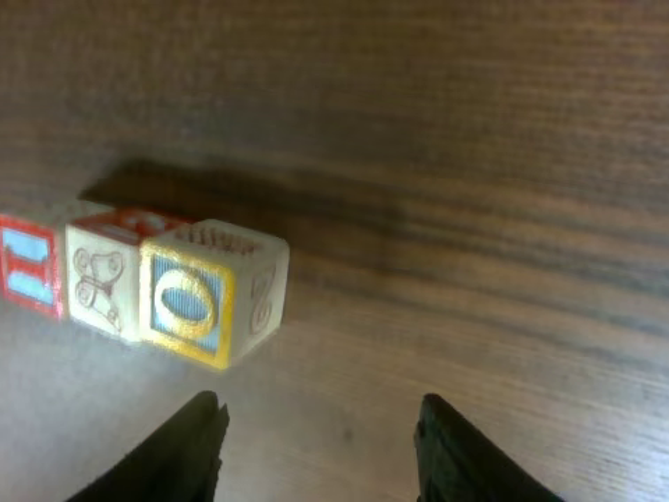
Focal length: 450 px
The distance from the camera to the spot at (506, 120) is 107 millimetres.
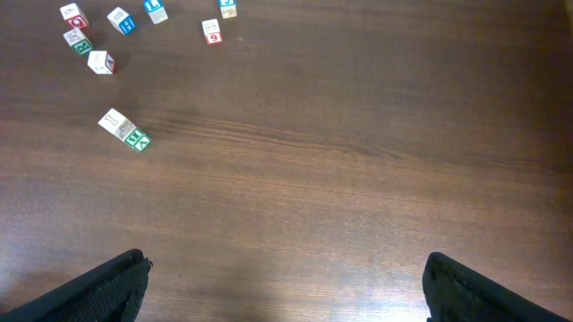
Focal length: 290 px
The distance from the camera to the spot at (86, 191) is 482 millimetres.
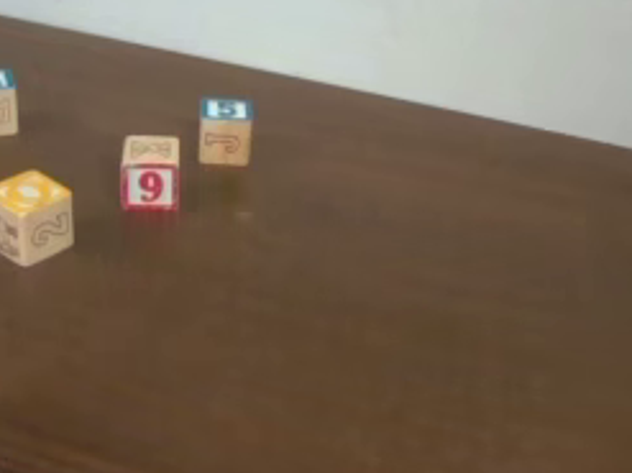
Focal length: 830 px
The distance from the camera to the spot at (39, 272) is 403 millimetres.
